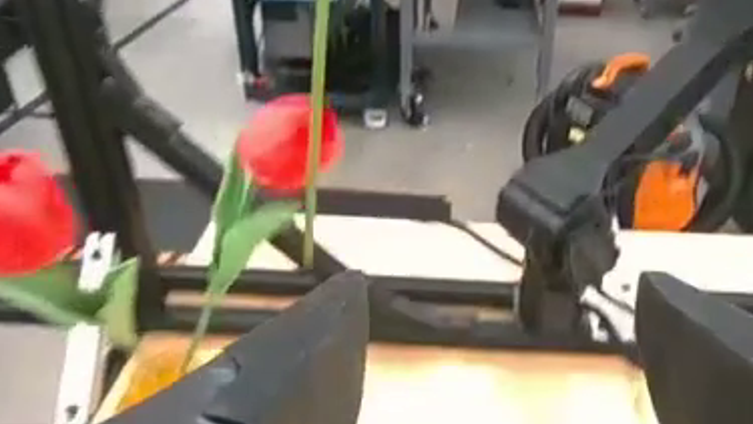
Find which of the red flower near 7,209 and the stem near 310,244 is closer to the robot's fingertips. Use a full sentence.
In the comparison of the red flower near 7,209 and the stem near 310,244, the gripper's nearest is the red flower.

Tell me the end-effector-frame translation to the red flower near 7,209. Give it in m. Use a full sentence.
The hand-frame displacement from the fingertips to the red flower near 7,209 is 0.152 m left, 0.025 m down and 0.095 m forward.

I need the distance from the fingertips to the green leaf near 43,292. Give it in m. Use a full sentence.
From the end effector fingertips to the green leaf near 43,292 it is 0.230 m.

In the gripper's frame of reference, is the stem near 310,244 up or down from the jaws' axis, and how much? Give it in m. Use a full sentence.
The up/down offset of the stem near 310,244 from the tool axis, in gripper coordinates, is 0.171 m down.

